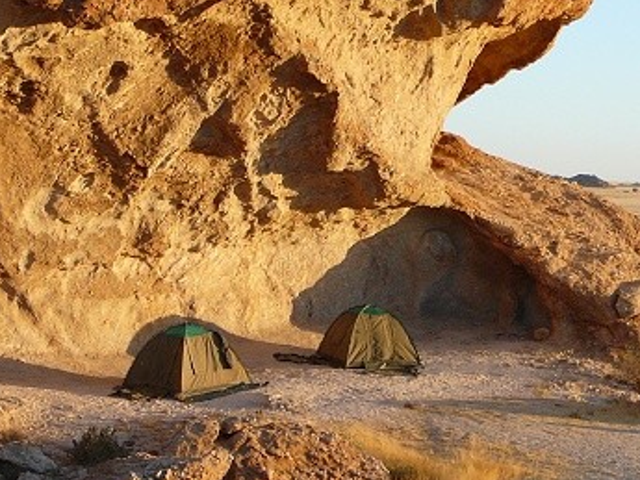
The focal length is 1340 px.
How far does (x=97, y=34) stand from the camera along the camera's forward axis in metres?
19.9

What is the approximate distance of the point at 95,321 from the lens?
21.9 metres

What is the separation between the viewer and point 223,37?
832 inches

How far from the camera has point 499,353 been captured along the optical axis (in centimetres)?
2407

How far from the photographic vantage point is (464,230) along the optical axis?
26521mm

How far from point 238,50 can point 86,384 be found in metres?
5.71

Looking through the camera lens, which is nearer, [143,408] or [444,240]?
[143,408]

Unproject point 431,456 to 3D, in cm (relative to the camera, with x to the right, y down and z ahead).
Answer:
(144, 281, 1736)

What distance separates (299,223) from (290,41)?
4019mm

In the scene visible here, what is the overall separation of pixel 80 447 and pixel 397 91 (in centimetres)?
1137

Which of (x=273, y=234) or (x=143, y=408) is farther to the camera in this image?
(x=273, y=234)

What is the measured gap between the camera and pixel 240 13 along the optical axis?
21.0 meters

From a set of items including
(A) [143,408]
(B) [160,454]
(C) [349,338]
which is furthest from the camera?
(C) [349,338]

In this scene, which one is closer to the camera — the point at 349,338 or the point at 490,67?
the point at 349,338

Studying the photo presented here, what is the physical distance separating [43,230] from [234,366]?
359 cm

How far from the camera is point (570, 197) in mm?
28709

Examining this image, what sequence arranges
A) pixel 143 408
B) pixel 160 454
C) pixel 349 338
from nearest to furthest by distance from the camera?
pixel 160 454, pixel 143 408, pixel 349 338

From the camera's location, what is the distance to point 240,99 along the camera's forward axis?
71.5 feet

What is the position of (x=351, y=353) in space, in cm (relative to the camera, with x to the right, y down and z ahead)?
(54, 193, 2297)

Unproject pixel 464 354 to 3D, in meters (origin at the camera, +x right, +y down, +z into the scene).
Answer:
(2.61, 2.08, 24.16)

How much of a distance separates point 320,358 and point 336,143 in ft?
12.3

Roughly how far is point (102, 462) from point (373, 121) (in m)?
11.2

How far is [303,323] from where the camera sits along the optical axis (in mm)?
24733
